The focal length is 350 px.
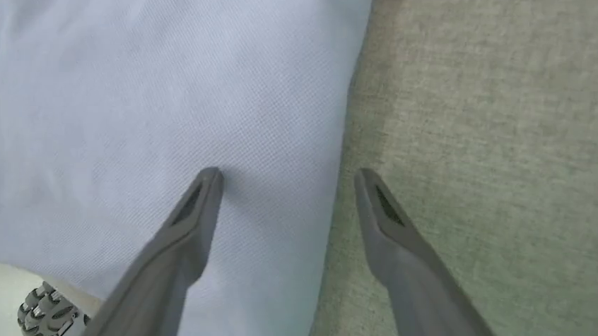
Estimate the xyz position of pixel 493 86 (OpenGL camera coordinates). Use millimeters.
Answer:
(55, 23, -98)

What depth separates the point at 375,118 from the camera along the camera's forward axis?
11.3 cm

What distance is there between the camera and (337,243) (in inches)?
4.77

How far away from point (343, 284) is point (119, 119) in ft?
0.332

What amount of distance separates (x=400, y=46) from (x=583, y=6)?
0.048 m

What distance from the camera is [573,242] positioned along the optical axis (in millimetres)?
94

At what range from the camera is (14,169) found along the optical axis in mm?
157

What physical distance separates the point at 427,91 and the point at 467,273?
55mm

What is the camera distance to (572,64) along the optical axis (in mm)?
90

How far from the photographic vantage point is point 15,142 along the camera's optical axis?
15.3 cm

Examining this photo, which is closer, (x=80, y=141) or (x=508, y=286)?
(x=508, y=286)

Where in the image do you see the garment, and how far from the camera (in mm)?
(142, 63), 124 mm

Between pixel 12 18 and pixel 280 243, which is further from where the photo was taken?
pixel 12 18

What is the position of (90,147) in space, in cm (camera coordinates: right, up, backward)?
(-8.3, 0.8, -13.5)

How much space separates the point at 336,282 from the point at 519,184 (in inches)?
2.52

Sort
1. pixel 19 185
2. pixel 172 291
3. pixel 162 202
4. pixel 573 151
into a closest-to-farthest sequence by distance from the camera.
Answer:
pixel 172 291
pixel 573 151
pixel 162 202
pixel 19 185

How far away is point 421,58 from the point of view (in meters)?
0.105

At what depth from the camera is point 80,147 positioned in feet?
0.450
